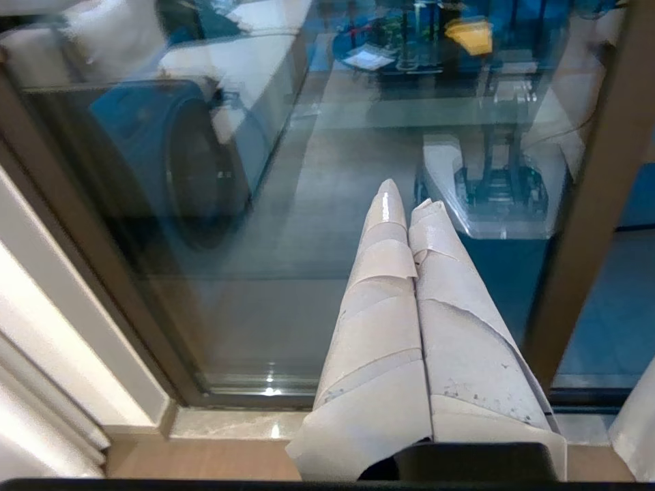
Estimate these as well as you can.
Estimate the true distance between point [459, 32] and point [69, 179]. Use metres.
0.670
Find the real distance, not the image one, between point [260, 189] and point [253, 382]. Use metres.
0.679
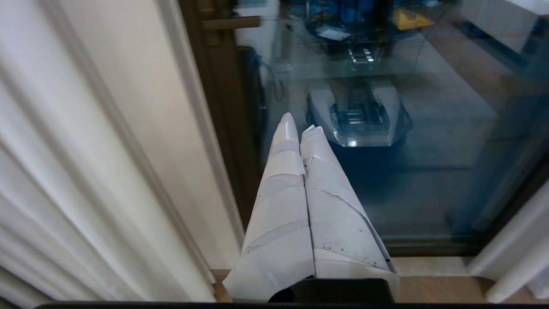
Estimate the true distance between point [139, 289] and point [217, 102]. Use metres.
0.626
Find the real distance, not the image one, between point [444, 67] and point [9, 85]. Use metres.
0.901
